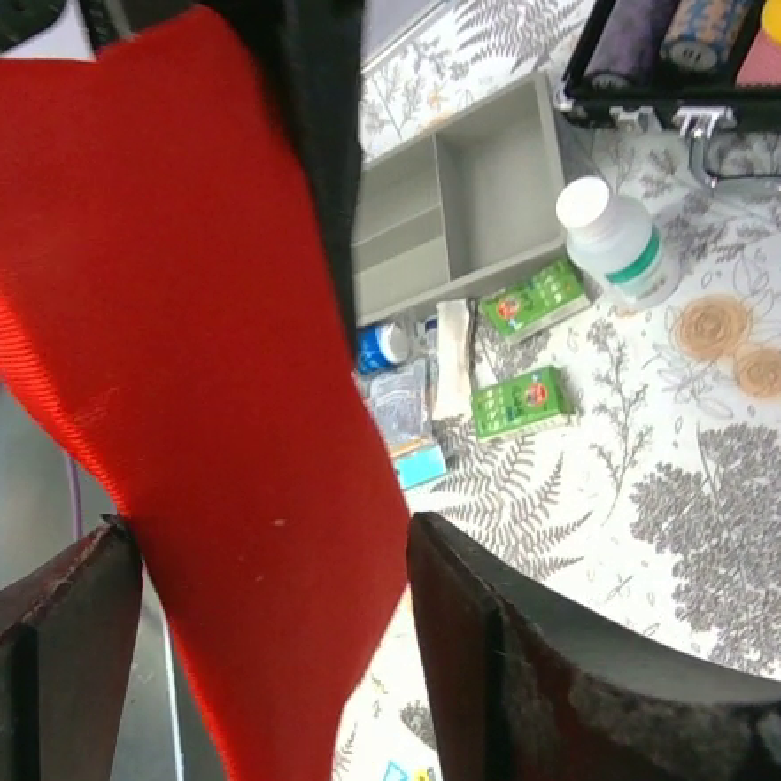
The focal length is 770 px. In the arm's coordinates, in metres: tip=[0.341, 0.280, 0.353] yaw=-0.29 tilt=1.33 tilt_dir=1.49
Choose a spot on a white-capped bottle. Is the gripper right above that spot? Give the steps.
White-capped bottle: pixel (613, 243)
Spot straight below the gripper: (726, 656)
Offset right in the image ~ 0.003 m
Offset up in the image ~ 0.211 m
Image right, in the arm's axes = (cos(yaw), sin(yaw)) = (cos(-0.29), sin(-0.29)) = (0.958, -0.286)
Image up, in the arm's axes = (-sin(yaw), cos(yaw)) = (0.286, 0.958)
Move = offset right * image right + offset up * image up = 0.003 * (0.958, -0.286) + 0.211 * (0.286, 0.958) = (0.063, 0.201) m
Goal = tip + move = (0.341, 0.280) + (0.063, 0.201) = (0.404, 0.481) m
Length of the move = sqrt(0.063**2 + 0.201**2) = 0.211 m
Lined up (within 0.02 m)? 0.211 >= 0.02, so no
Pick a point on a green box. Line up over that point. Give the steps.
Green box: pixel (525, 406)
Spot straight below the gripper: (726, 656)
Offset right in the image ~ -0.083 m
Offset up in the image ~ 0.158 m
Image right, in the arm's axes = (cos(yaw), sin(yaw)) = (cos(-0.29), sin(-0.29)) = (0.958, -0.286)
Image up, in the arm's axes = (-sin(yaw), cos(yaw)) = (0.286, 0.958)
Move = offset right * image right + offset up * image up = -0.083 * (0.958, -0.286) + 0.158 * (0.286, 0.958) = (-0.034, 0.175) m
Goal = tip + move = (0.341, 0.280) + (-0.034, 0.175) = (0.307, 0.455) m
Length of the move = sqrt((-0.034)**2 + 0.175**2) = 0.178 m
Lined up before the move (within 0.02 m)? 0.178 >= 0.02, so no
